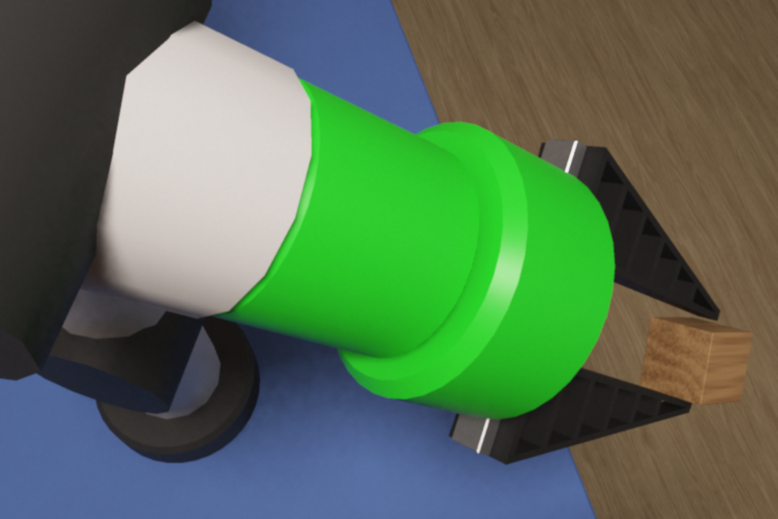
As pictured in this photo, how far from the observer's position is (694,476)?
1.301 m

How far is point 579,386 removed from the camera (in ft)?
0.960

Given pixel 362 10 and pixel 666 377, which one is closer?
pixel 666 377

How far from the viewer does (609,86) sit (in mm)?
1621

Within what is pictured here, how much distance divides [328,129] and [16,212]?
0.077 m

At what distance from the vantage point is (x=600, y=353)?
138.8 centimetres

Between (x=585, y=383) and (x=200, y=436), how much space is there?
0.352m

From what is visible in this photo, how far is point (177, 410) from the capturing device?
1.867ft

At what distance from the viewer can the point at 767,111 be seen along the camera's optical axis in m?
1.594

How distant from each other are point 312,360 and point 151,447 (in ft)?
0.427

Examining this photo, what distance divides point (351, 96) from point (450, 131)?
506 millimetres

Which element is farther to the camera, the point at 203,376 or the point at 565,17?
the point at 565,17

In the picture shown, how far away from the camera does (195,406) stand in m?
0.578

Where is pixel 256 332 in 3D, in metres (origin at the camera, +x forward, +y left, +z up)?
(0.644, 0.100, -0.055)

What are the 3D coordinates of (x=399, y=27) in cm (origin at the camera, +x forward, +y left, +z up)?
(77.2, -1.0, 20.9)

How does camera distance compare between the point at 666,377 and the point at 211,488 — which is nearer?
the point at 666,377

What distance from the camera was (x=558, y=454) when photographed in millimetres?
603

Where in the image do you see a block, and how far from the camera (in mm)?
[695, 360], 329 mm
